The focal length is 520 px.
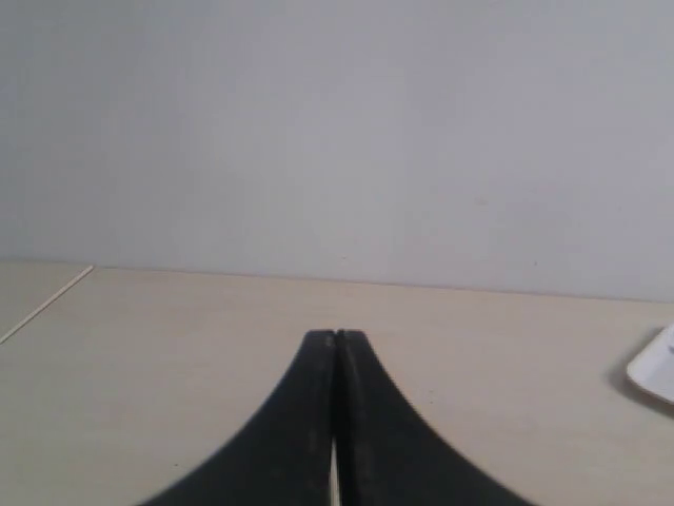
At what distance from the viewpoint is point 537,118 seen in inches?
23.94

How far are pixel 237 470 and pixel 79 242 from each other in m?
0.728

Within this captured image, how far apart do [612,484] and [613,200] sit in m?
0.360

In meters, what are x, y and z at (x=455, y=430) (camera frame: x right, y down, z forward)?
(0.101, 0.170, 0.441)

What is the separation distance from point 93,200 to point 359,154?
35.5 cm

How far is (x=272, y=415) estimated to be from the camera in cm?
8.0

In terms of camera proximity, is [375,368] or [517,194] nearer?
[375,368]

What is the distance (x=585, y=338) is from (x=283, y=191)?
0.395 meters

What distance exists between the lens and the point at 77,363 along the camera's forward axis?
0.512m

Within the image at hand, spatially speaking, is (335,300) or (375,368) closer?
(375,368)

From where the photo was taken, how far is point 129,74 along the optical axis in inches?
24.35

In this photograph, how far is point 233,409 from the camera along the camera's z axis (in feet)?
1.496

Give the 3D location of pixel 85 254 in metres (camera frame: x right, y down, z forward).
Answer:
(-0.342, 0.034, 0.716)

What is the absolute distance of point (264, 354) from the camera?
0.537m

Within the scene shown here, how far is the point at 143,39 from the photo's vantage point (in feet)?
1.977

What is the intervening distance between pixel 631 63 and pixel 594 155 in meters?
0.106

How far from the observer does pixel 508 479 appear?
0.393 meters

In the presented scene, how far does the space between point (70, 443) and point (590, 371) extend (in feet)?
1.587

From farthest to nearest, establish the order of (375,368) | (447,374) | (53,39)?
(53,39) > (447,374) > (375,368)

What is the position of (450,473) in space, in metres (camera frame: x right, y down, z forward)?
(0.014, 0.031, 0.066)

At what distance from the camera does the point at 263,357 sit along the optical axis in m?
0.530

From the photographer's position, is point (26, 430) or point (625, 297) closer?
point (26, 430)

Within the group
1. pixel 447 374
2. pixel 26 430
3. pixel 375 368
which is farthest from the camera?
pixel 447 374
